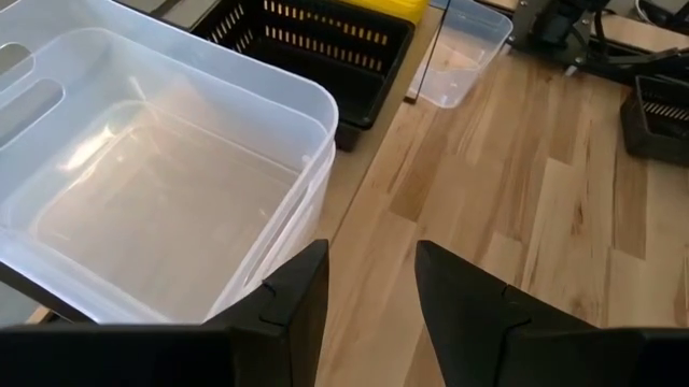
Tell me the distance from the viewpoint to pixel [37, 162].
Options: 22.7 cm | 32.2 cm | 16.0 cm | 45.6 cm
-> 22.7 cm
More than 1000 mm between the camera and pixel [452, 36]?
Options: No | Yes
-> No
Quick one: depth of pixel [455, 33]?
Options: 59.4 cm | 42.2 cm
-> 59.4 cm
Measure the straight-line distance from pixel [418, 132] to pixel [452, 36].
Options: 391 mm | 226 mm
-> 226 mm
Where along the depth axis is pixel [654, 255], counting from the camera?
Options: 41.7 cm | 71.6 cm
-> 41.7 cm
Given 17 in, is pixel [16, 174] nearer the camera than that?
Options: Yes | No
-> Yes
